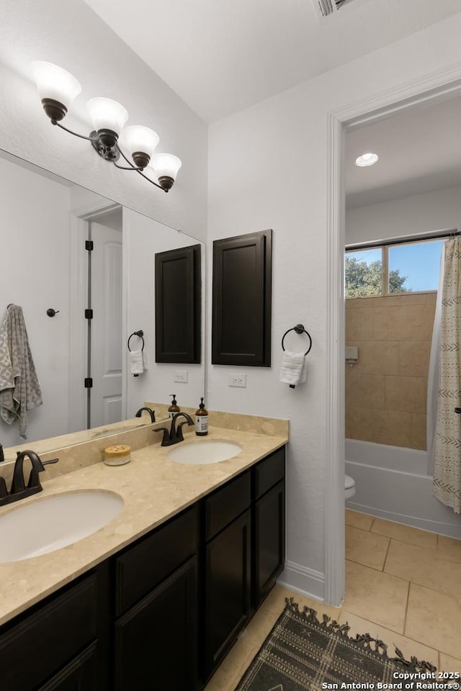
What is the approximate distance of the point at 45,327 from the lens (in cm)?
128

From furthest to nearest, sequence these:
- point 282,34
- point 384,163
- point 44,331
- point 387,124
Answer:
1. point 384,163
2. point 387,124
3. point 282,34
4. point 44,331

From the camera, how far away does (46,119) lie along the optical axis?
126cm

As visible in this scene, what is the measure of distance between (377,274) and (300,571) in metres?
2.61

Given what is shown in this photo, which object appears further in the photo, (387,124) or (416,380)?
(416,380)

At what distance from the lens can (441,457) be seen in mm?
2410

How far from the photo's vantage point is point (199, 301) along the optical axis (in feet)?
6.93

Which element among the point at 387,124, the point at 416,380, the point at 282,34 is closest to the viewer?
the point at 282,34

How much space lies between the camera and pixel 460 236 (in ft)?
8.23

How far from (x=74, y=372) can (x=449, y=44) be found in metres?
2.16

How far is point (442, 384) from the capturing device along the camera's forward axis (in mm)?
2455

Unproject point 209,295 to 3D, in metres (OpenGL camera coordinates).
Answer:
(-0.13, 0.32, -2.13)

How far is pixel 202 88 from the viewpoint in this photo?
185cm

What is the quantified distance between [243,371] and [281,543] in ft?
3.14

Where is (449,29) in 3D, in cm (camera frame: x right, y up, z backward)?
(96, 138, -144)

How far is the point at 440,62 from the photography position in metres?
1.46

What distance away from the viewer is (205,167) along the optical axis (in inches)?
84.1

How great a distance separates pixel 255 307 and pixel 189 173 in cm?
91

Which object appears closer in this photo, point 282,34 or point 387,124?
point 282,34

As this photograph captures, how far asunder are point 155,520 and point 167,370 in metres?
1.04

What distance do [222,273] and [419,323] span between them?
6.49 feet

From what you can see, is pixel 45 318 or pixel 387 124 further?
pixel 387 124

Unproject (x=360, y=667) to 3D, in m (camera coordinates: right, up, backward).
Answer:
(0.54, -1.33, -1.36)
